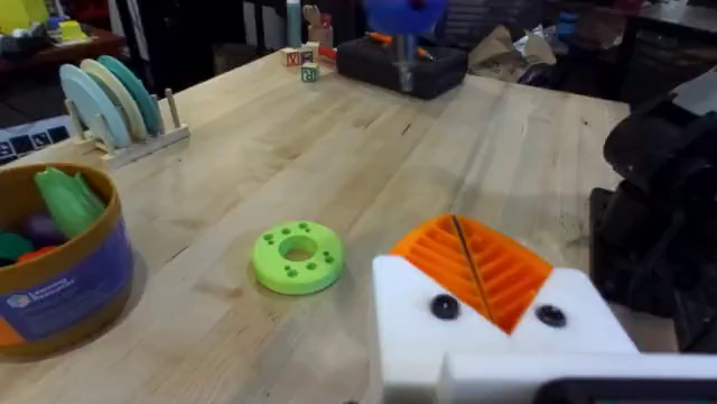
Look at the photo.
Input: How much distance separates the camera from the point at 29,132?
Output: 1.277 metres
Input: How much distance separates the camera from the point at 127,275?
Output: 0.333 metres
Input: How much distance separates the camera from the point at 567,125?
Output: 0.715 metres
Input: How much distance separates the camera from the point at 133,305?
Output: 0.353 metres
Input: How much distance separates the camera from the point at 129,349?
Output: 0.320 metres
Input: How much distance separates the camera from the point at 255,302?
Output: 0.363 metres
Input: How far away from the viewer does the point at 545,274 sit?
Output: 0.131 metres
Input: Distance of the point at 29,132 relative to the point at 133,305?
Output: 1.280 metres
